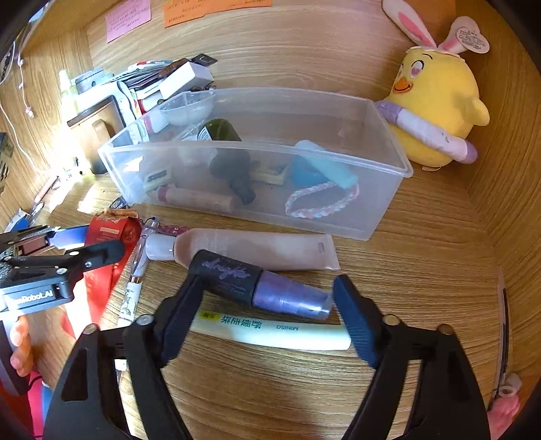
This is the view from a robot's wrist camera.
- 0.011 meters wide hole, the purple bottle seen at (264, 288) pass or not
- Nope.
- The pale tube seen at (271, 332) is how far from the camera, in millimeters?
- 108 millimeters.
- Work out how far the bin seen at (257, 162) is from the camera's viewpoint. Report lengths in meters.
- 0.125 meters.
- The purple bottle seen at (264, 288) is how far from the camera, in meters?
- 0.113 meters.
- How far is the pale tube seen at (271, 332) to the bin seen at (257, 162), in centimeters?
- 10.1 centimeters.
